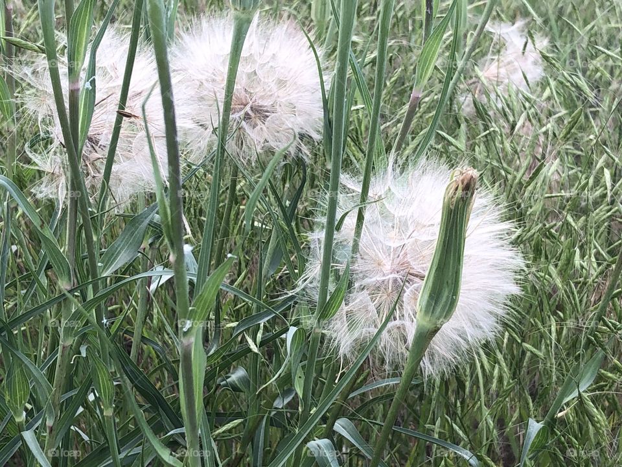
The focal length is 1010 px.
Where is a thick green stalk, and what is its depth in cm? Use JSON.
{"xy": [222, 143], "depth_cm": 41.6}
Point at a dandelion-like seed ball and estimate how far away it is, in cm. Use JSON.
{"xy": [410, 264], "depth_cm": 44.8}
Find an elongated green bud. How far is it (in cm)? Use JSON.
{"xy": [448, 253], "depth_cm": 35.7}
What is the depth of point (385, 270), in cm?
44.9
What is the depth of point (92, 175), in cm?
47.1
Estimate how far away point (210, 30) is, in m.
0.53
